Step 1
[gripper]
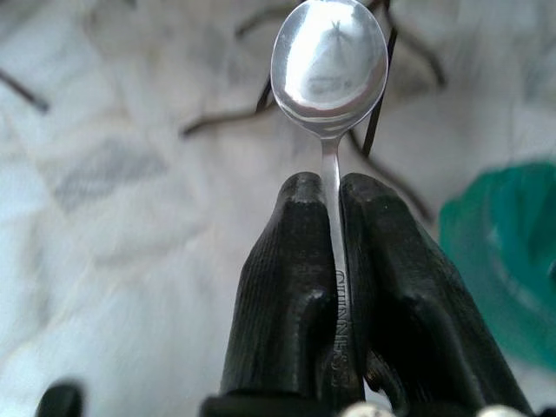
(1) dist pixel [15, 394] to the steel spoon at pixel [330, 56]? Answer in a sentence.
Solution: They're about 798 millimetres apart.
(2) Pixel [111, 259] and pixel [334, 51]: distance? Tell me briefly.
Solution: Approximately 751 millimetres.
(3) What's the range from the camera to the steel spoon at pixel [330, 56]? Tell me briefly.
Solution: 114 millimetres or so.
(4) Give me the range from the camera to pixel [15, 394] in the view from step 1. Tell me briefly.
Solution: Maybe 619 millimetres.
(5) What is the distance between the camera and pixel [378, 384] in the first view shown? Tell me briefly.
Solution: About 65 millimetres.
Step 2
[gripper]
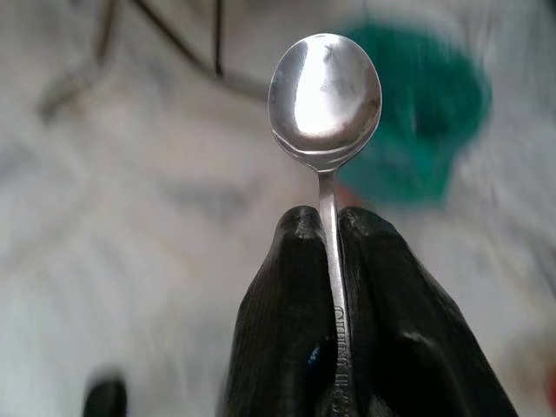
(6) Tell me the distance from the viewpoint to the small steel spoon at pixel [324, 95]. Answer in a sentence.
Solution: I'd estimate 117 millimetres.
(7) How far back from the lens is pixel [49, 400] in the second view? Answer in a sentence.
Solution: Its depth is about 621 millimetres.
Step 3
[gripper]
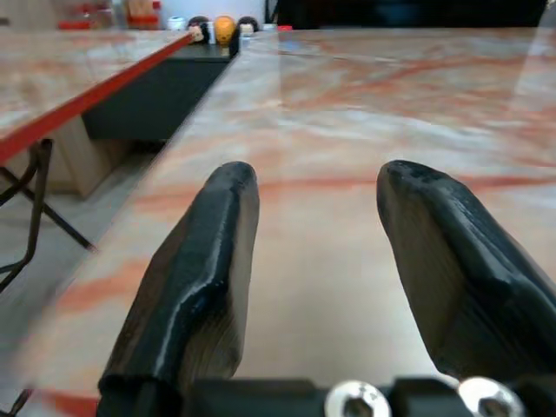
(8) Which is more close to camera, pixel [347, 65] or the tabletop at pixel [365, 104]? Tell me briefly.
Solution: The tabletop at pixel [365, 104].
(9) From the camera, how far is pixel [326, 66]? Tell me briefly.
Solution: Maybe 505 millimetres.
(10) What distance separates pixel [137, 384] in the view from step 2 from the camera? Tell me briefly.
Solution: Somewhere near 628 millimetres.
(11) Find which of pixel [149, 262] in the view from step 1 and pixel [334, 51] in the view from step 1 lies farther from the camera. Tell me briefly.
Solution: Pixel [149, 262] in the view from step 1.
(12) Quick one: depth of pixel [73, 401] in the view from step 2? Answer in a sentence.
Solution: It's about 620 millimetres away.
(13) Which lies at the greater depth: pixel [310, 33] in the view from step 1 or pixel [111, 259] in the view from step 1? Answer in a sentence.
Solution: Pixel [111, 259] in the view from step 1, it's more distant.
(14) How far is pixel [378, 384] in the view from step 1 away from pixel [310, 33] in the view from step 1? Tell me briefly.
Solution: About 103 millimetres, straight-line.
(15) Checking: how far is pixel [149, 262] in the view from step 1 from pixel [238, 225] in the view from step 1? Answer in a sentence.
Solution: That's roughly 205 millimetres.
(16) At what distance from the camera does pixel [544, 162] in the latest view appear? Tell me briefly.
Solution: Looks like 241 millimetres.
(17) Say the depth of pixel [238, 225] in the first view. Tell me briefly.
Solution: Estimated at 797 millimetres.
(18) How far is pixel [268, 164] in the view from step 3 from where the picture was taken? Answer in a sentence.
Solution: It's 246 millimetres away.
